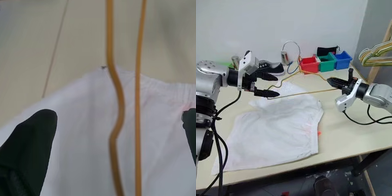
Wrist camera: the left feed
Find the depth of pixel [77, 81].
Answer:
~311 mm.
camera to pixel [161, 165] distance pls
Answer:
~210 mm.
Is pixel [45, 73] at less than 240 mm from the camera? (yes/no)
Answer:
No.
